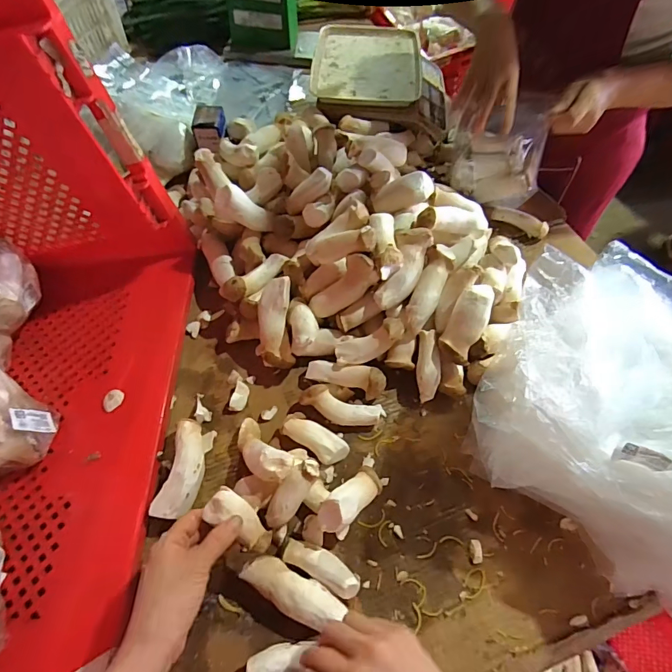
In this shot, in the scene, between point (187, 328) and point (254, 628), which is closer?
point (254, 628)

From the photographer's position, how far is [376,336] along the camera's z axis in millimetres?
551

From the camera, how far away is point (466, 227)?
1.950 feet

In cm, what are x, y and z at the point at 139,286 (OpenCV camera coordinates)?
(-29.3, -7.4, 64.3)

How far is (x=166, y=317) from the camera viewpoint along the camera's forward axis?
1.972ft

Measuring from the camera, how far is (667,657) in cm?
90.1

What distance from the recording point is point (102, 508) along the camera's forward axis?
1.594 ft

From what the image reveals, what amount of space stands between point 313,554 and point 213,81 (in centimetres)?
94.3

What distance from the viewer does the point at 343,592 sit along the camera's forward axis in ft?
1.391

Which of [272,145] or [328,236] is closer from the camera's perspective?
[328,236]

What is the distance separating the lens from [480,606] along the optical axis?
17.36 inches

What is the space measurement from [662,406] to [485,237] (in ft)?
1.027

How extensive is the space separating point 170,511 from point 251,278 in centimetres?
30.2

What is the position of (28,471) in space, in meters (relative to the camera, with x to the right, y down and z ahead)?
(-0.364, 0.161, 0.511)

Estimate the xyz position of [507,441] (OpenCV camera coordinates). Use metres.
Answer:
(0.182, 0.112, 0.450)

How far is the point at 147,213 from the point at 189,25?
74.2 cm

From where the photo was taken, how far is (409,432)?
1.790 feet

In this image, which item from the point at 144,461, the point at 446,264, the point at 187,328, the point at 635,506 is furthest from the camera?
the point at 187,328

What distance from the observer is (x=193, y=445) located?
0.503 meters

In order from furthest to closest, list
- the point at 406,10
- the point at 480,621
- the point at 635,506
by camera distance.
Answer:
the point at 406,10 > the point at 480,621 > the point at 635,506

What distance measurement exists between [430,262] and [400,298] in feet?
0.222

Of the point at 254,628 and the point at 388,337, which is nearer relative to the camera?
the point at 254,628

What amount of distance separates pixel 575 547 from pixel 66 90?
72.4 cm
